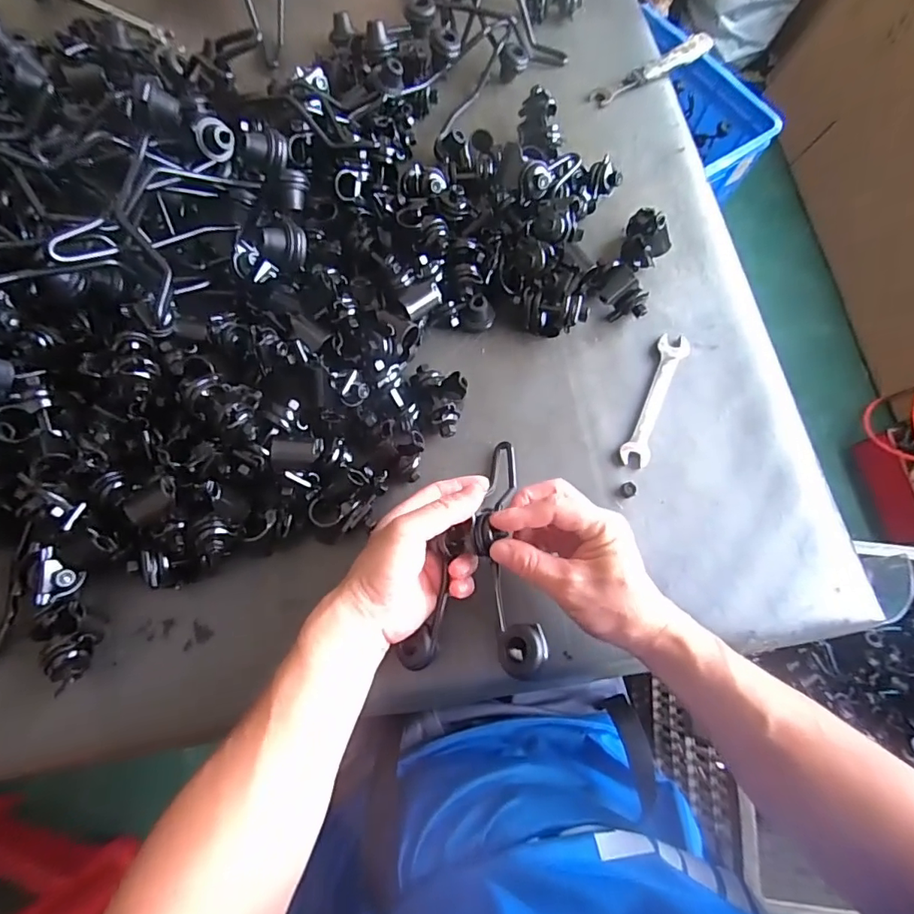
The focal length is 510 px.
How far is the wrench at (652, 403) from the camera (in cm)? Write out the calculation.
Edges: (677, 336), (631, 467)
Real span parallel to the image plane ~ 13.0 cm
Apparent span = sqrt((677 - 631)**2 + (467 - 336)**2) = 139 px
Depth = focal length * real span / apparent span = 510 * 13.0 / 139 = 47.7 cm
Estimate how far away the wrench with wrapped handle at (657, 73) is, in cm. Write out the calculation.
Edges: (596, 105), (710, 37)
Real span parallel to the image plane ~ 15.7 cm
Apparent span = sqrt((710 - 596)**2 + (105 - 37)**2) = 133 px
Depth = focal length * real span / apparent span = 510 * 15.7 / 133 = 60.2 cm
